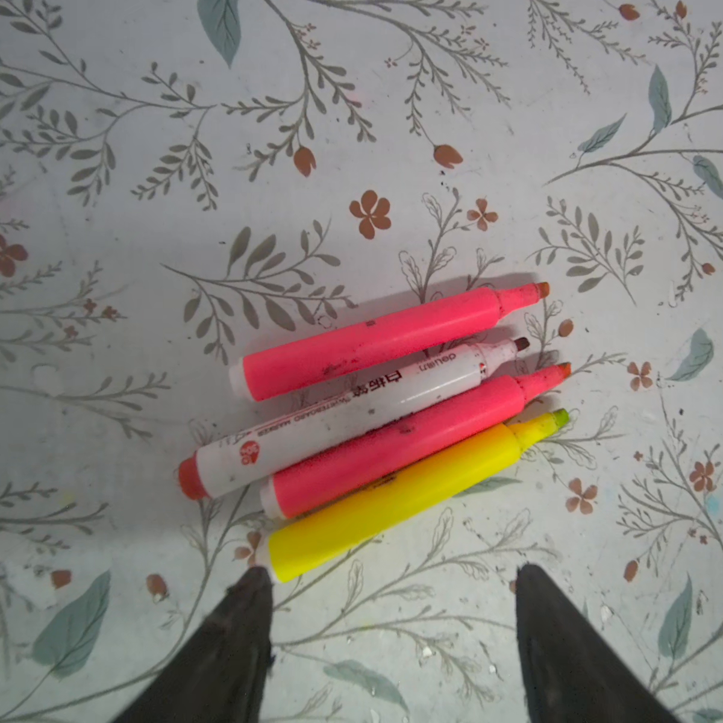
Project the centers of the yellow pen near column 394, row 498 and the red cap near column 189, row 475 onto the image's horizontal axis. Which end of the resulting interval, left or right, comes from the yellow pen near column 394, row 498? right
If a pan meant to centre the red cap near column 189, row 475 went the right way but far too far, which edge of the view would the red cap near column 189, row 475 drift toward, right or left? right
